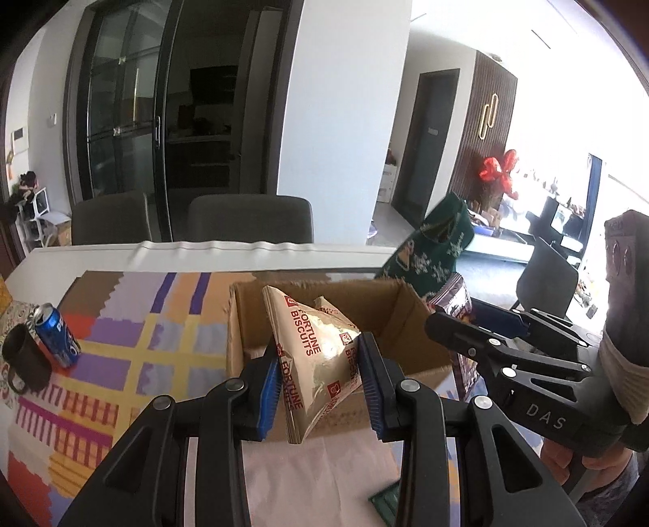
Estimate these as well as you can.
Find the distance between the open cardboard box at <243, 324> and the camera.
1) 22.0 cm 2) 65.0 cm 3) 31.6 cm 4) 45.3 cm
3

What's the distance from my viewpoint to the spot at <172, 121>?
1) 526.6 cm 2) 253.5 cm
2

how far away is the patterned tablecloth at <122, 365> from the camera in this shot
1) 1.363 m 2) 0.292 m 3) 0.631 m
2

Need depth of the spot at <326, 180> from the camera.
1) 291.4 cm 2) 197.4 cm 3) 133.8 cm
3

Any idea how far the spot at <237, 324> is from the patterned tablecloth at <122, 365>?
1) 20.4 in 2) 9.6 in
2

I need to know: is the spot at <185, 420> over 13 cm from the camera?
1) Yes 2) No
2

